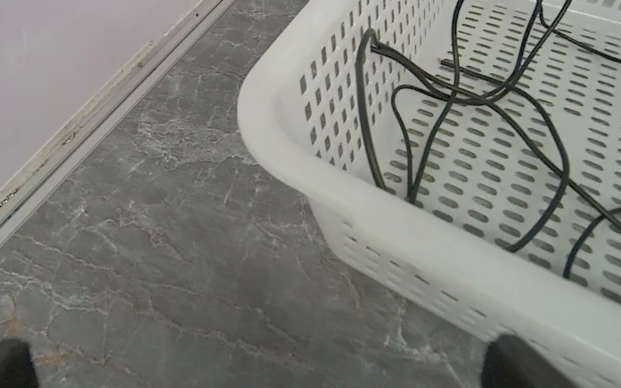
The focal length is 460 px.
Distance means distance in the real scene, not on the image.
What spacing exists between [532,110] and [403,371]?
0.182 metres

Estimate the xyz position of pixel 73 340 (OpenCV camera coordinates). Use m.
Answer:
(-0.114, 0.064, 0.222)

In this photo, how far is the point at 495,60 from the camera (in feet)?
1.125

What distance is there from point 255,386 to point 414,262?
112 mm

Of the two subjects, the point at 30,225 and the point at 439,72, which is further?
the point at 439,72

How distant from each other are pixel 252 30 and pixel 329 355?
0.786ft

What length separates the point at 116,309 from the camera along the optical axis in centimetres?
23.2

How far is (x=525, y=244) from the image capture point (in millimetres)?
256

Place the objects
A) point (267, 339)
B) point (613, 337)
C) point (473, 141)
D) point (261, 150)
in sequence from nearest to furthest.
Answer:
point (613, 337)
point (261, 150)
point (267, 339)
point (473, 141)

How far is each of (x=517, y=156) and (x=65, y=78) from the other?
31.5 cm

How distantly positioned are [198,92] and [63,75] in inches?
4.25

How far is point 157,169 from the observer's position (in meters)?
0.279

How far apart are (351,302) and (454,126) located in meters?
0.132

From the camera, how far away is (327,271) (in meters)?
0.251

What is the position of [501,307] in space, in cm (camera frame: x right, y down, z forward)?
(4.9, 2.6, 13.6)

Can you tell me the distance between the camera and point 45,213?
258mm

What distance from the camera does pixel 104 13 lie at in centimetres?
33.3

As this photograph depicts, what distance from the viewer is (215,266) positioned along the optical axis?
0.814 feet

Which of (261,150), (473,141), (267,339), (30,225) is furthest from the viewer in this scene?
(473,141)

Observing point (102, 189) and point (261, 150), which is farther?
point (102, 189)

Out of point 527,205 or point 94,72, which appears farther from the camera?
point 94,72

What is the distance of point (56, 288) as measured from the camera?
23.5cm

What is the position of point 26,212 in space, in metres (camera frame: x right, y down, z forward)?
(-0.167, 0.010, 0.257)
